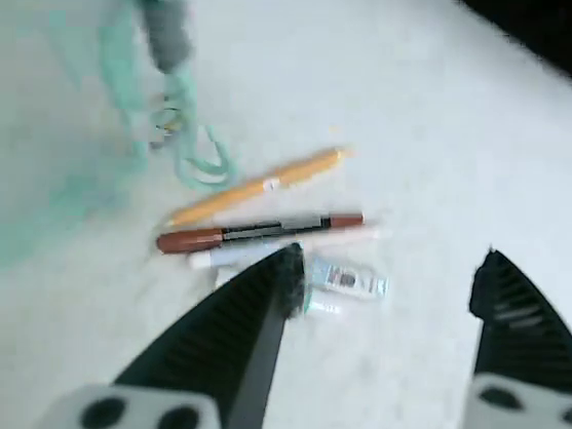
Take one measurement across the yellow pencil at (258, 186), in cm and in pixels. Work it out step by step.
True size ~ 14.3 cm
Edges: (170, 221), (348, 152)
Size in the image = sqrt((348 - 170)**2 + (221 - 152)**2) = 191 px
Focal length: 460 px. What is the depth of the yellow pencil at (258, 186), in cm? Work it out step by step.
Distance = focal length * true size / size in the image = 460 * 14.3 / 191 = 34.4 cm
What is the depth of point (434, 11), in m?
0.446
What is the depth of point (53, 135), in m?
0.320
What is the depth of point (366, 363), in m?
0.319
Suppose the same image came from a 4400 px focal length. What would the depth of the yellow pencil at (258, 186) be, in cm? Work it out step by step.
Distance = focal length * true size / size in the image = 4400 * 14.3 / 191 = 329.4 cm
